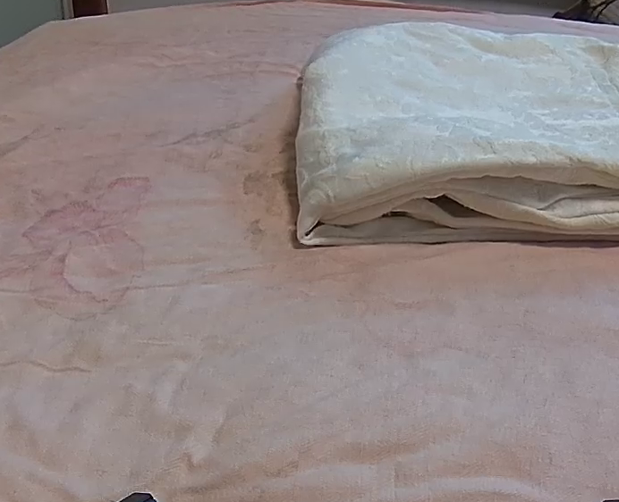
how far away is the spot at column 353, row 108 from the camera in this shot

around 27.0cm

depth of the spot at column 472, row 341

around 18.5cm

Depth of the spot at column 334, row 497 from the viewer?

around 13.9cm

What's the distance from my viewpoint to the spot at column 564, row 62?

around 35.3cm

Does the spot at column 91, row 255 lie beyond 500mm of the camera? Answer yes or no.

no

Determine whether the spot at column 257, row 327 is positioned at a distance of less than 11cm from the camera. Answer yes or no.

no

